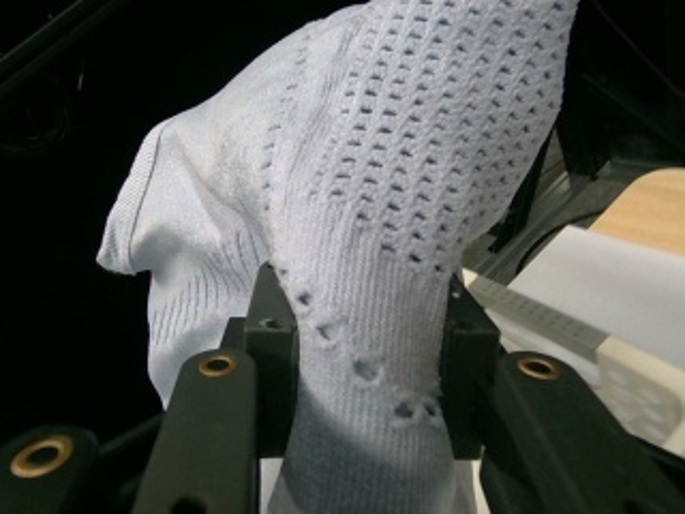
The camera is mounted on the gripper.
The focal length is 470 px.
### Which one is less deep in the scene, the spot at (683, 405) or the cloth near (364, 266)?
The nearer one is the cloth near (364, 266).

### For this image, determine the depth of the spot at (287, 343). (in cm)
Estimated at 7.8 centimeters.

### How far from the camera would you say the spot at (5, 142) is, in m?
I'd say 0.695 meters.

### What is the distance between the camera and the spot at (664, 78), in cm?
It's about 112.5 centimeters away.

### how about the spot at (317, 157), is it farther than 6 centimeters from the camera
Yes

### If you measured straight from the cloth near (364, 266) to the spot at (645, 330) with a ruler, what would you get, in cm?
roughly 28.4 centimeters

